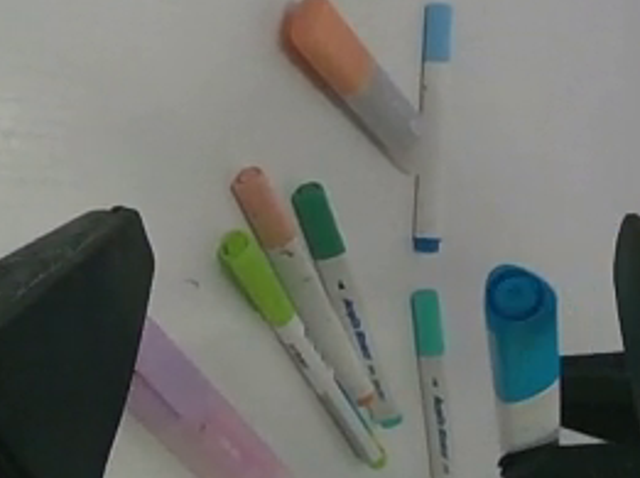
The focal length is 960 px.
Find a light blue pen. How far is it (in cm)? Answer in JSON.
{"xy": [432, 128], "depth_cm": 46.7}
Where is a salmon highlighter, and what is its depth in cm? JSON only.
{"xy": [349, 77], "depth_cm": 38.5}
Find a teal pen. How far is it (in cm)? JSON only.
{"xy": [432, 398], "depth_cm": 46.1}
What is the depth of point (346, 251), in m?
0.407
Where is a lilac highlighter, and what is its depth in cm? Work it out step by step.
Position in the image: (202, 415)
Endpoints: (172, 450), (226, 400)
Span in the image = sqrt((226 - 172)^2 + (450 - 400)^2) = 74 px
Real span ≈ 2.3 cm
Distance = focal length * real span / span in the image = 960 * 2.3 / 74 = 29.8 cm
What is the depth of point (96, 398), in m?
0.126
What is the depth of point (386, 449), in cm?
42.8
